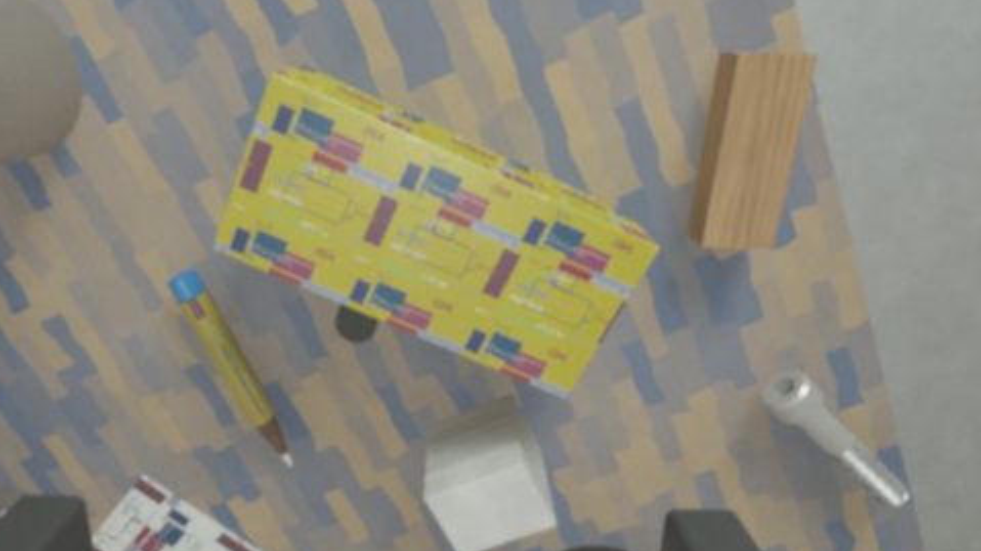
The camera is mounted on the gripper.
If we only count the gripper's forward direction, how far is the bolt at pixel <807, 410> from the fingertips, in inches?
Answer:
around 7.7 inches
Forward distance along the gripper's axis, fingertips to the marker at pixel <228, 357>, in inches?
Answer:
around 8.4 inches
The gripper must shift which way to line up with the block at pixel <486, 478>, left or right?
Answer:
right
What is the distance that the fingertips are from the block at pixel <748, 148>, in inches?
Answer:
around 9.8 inches
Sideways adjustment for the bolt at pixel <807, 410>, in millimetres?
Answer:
right by 198 millimetres
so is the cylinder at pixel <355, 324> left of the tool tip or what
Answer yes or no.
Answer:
yes
